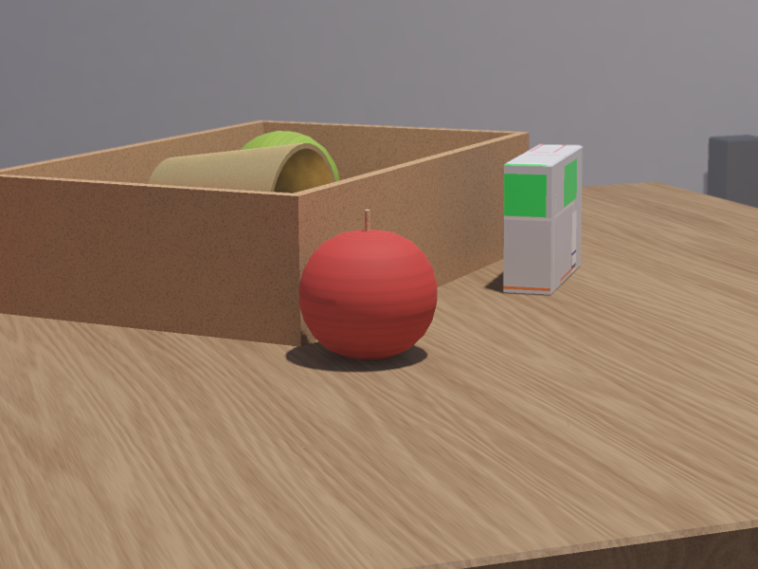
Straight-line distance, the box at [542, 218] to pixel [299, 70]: 366cm.
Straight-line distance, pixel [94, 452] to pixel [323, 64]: 389cm.
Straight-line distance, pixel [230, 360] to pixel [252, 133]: 37cm.
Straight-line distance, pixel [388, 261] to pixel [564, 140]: 343cm.
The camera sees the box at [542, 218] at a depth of 94cm.
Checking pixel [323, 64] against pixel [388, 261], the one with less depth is pixel [388, 261].
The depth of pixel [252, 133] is 115cm.
